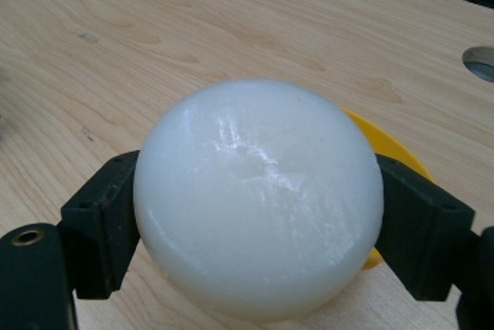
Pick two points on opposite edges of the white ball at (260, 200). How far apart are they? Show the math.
Real span ≈ 6.0 cm
Edges: (170, 109), (344, 284)
Apparent span = √((344 − 170)² + (284 − 109)²) = 247 px
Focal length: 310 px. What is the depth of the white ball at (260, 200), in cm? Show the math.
Depth = focal length × real span / apparent span = 310 × 6.0 / 247 = 7.5 cm
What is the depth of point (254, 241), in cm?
6.7
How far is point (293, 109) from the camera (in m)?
0.080
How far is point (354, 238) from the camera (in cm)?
7.0
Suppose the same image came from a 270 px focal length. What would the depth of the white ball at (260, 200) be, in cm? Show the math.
Depth = focal length × real span / apparent span = 270 × 6.0 / 247 = 6.6 cm
